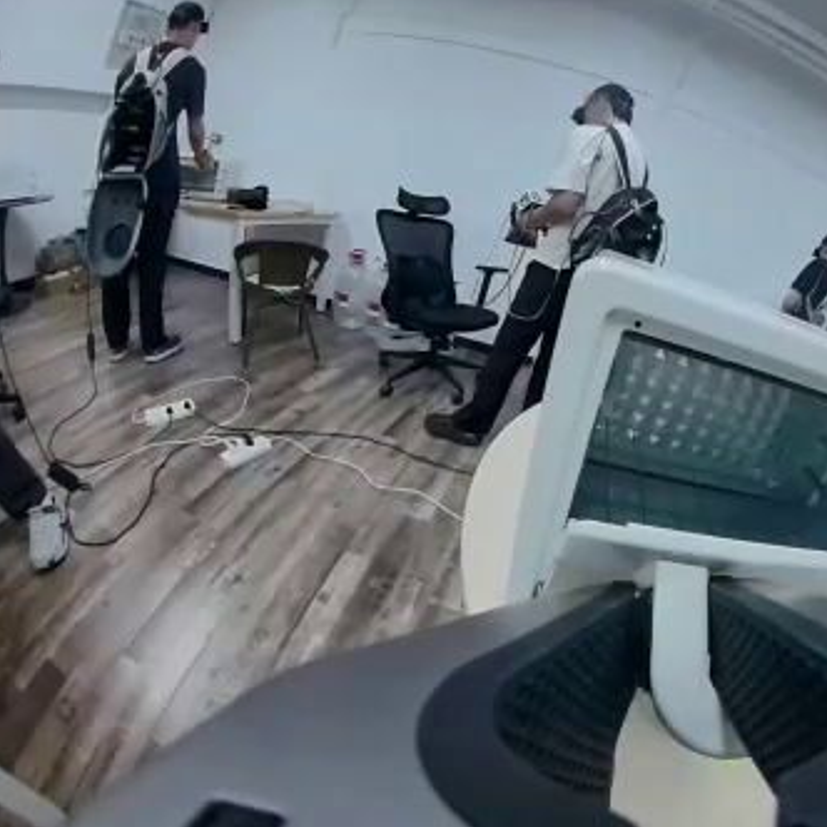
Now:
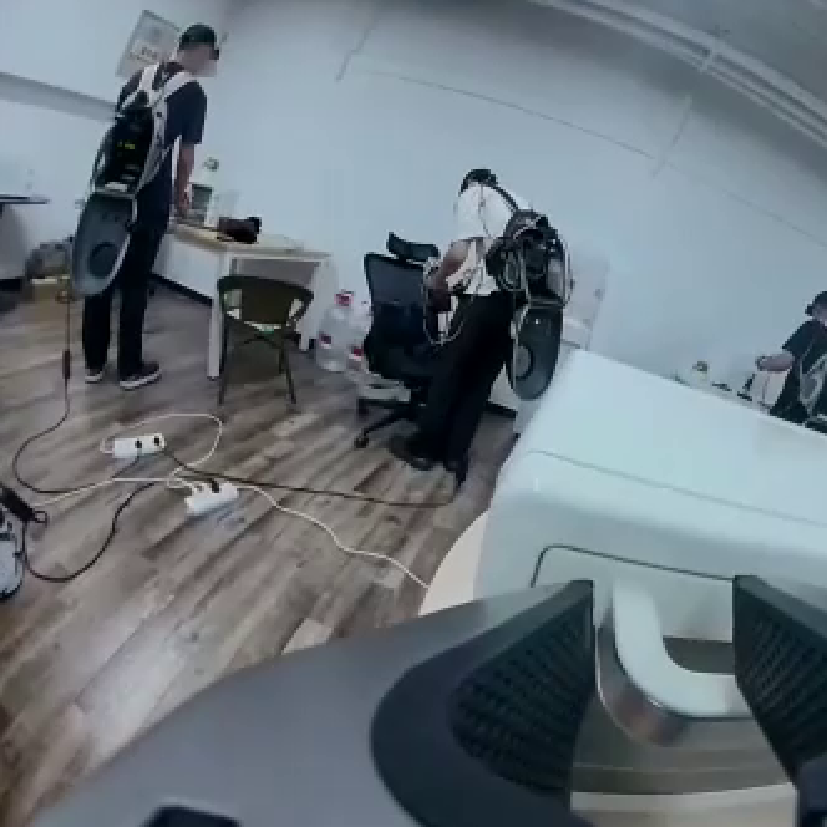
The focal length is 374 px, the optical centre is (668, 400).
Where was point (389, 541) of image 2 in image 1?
[420, 478]
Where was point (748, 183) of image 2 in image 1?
[757, 122]
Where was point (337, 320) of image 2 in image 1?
[352, 278]
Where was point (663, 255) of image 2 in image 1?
[672, 197]
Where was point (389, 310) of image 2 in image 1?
[404, 262]
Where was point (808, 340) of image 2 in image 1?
[815, 277]
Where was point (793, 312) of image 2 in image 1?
[802, 254]
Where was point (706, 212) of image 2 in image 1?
[714, 153]
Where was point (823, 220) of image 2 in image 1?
out of view
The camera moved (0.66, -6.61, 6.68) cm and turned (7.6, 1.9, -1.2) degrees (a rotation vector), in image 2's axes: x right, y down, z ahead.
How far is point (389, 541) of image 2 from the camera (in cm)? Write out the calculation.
Match in image 1: (420, 478)
Lens distortion: too large to triangulate
Estimated depth ~ 114.5 cm
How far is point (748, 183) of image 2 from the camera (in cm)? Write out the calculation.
Match in image 1: (757, 122)
Lens distortion: too large to triangulate
Estimated depth ~ 251.8 cm
